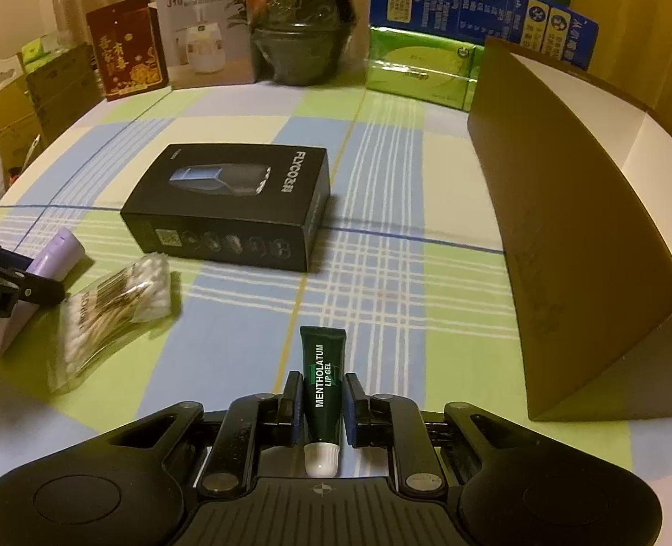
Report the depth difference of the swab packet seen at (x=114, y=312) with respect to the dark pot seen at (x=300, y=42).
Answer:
-194 mm
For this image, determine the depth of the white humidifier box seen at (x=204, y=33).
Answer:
371 mm
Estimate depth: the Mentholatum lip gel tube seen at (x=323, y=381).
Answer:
131 mm
